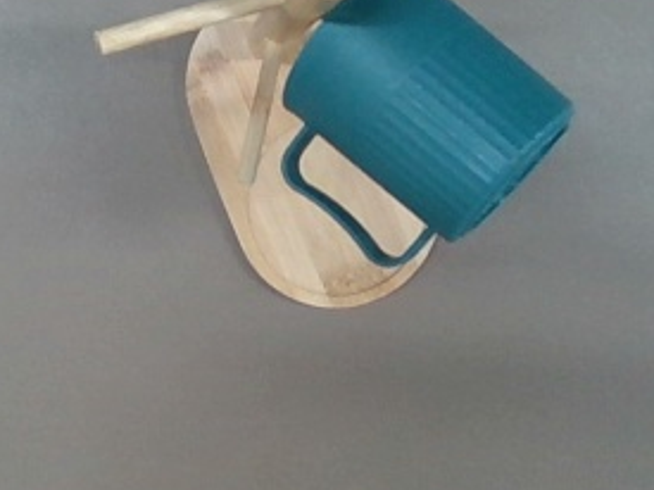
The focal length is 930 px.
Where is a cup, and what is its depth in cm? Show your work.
Location: (403, 82)
Opposite edges: (313, 37), (497, 205)
Span in pixels = √((497 - 313)² + (205 - 37)²) = 249 px
Actual span ≈ 9.6 cm
Distance from the camera = focal length · actual span / span in pixels = 930 · 9.6 / 249 = 35.9 cm
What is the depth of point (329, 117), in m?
0.37
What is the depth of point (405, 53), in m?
0.35
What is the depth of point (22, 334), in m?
0.62
